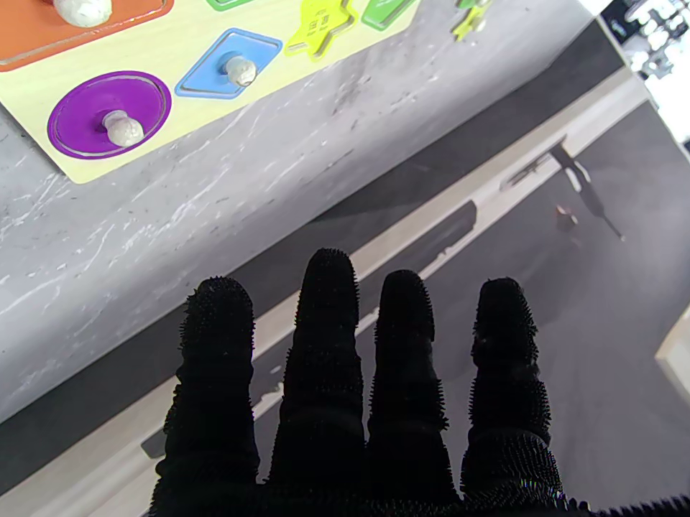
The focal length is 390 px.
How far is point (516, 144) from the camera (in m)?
0.803
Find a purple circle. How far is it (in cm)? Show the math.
Position in the image: (108, 115)
Edges: (52, 143), (166, 86)
Apparent size = √((166 - 52)² + (143 - 86)²) = 127 px
True size ≈ 4.9 cm
Depth = focal length · true size / apparent size = 390 · 4.9 / 127 = 15.0 cm
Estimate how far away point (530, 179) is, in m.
0.794
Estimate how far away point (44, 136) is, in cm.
14.9
